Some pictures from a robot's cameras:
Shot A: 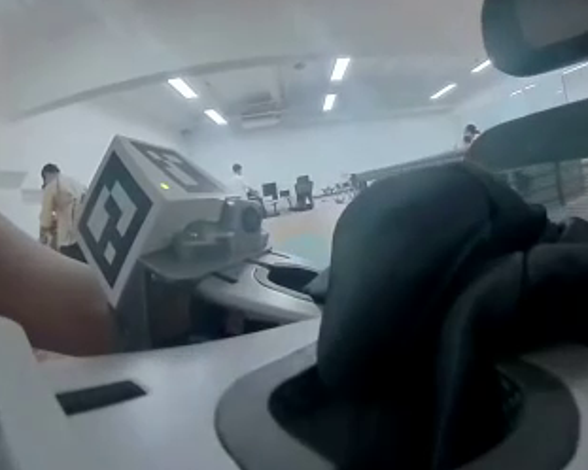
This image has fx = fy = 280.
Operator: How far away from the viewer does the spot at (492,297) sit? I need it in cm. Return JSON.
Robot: {"value_cm": 7.1}
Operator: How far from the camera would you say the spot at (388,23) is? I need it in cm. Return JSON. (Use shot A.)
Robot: {"value_cm": 227.2}
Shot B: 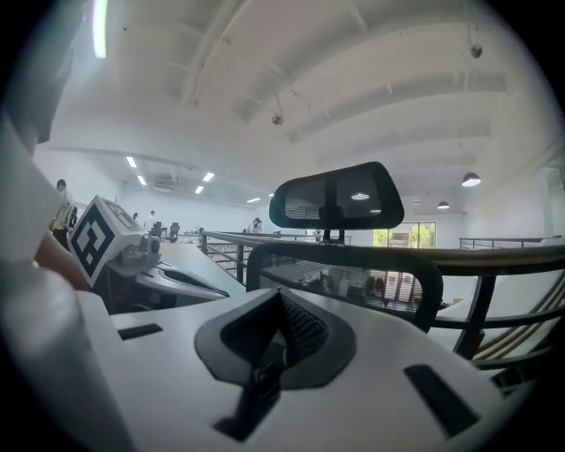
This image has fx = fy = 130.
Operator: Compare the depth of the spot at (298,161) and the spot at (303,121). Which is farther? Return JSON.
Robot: {"value": "spot at (298,161)"}
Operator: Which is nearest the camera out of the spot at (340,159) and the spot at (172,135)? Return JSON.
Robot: {"value": "spot at (172,135)"}
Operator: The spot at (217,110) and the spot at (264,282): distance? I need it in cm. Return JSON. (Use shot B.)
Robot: {"value_cm": 340.3}
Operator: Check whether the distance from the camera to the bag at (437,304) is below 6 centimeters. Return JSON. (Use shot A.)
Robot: {"value": false}
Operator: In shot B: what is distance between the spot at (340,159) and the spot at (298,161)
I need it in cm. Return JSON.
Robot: {"value_cm": 137.0}
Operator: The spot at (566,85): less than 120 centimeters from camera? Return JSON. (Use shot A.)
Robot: {"value": false}
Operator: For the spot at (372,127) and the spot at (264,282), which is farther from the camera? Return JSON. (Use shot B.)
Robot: {"value": "spot at (372,127)"}
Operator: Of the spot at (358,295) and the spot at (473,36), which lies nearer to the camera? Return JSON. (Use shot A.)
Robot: {"value": "spot at (358,295)"}
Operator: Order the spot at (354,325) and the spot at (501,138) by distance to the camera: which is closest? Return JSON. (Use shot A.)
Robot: {"value": "spot at (354,325)"}
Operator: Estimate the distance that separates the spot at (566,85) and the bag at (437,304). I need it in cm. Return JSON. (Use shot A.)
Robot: {"value_cm": 596.9}
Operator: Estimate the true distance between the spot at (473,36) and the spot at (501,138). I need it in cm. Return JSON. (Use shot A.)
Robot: {"value_cm": 333.9}
